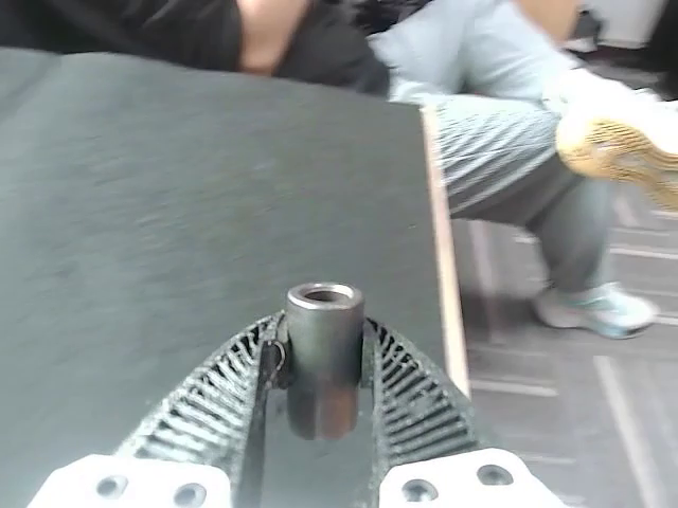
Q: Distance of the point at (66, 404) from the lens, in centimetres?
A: The depth is 20.2 cm.
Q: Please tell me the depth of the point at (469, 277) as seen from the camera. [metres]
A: Its depth is about 1.033 m.
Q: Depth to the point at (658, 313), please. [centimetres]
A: Roughly 100.8 cm.
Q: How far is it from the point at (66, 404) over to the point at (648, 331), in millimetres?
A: About 1066 mm.
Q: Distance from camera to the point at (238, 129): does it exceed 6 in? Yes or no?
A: yes
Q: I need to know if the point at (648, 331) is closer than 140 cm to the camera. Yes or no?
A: yes
